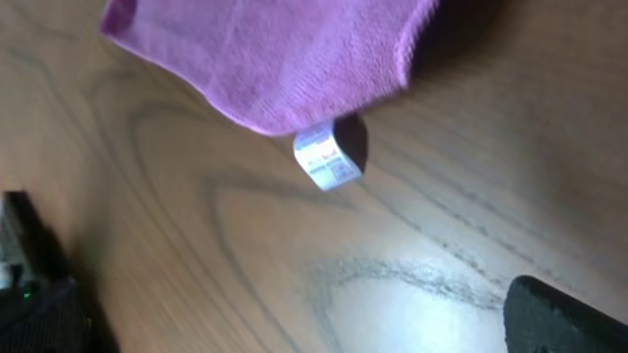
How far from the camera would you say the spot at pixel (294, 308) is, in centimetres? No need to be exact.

Around 21 cm.

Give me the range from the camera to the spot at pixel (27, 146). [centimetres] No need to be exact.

Around 51 cm.

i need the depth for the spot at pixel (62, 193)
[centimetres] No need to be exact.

Around 42 cm.

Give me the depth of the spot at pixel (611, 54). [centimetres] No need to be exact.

Around 13 cm.

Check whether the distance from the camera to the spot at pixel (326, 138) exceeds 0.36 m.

No.

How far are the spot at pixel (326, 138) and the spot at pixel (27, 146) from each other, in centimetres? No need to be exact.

Around 48 cm.

